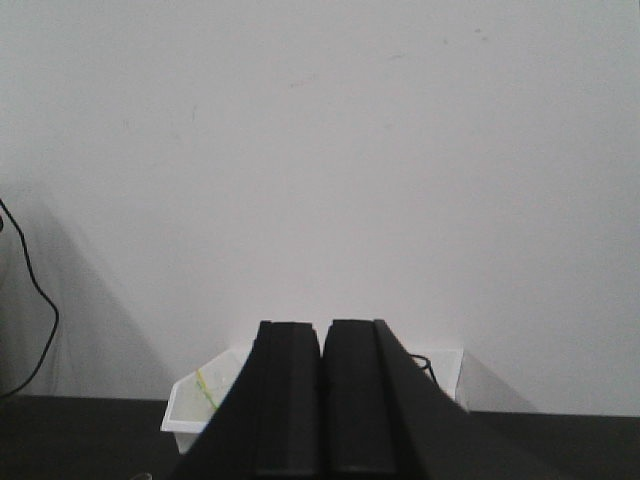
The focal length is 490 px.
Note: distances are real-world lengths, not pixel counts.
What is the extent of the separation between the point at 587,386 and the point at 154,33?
1044 millimetres

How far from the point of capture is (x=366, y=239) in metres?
0.930

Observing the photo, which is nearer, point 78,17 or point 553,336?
point 553,336

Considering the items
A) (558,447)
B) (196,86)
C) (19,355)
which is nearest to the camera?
(558,447)

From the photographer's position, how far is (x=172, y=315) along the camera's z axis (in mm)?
1088

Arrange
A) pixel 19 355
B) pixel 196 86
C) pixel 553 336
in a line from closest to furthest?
pixel 553 336
pixel 196 86
pixel 19 355

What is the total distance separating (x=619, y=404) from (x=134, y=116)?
1060 millimetres

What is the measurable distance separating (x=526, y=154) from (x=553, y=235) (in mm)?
141

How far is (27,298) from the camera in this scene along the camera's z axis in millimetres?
1211

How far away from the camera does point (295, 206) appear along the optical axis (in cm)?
96.9

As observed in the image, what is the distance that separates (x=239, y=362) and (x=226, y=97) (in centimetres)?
53.3

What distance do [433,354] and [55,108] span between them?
38.49 inches

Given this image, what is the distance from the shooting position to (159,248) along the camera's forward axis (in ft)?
3.550

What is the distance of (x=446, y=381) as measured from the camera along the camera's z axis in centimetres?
84.8

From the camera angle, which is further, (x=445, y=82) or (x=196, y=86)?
(x=196, y=86)

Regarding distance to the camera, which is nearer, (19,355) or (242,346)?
(242,346)

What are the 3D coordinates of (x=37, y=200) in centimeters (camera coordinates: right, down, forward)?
(-66.9, -5.6, 118.1)

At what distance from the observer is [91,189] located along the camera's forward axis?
1.125 meters

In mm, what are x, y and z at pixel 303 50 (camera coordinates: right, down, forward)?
(-31, -325, 929)

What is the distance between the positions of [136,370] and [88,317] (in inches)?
6.71

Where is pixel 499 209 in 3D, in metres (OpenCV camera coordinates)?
(0.305, -0.025, 0.849)

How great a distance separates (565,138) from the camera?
80.8cm

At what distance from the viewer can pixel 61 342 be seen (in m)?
1.196
